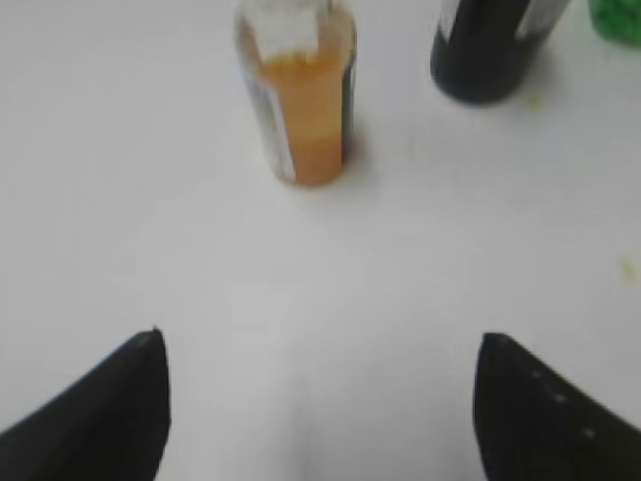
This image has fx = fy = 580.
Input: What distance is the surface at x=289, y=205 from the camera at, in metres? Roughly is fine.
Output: 0.34 metres.
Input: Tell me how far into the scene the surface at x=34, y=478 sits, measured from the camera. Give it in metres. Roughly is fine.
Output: 0.07 metres.
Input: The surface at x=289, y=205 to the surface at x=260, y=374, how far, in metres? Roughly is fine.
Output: 0.10 metres.
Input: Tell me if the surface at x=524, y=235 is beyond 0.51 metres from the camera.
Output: No.
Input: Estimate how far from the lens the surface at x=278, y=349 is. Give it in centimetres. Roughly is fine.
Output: 31 centimetres.
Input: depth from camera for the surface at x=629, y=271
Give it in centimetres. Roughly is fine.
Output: 31 centimetres.
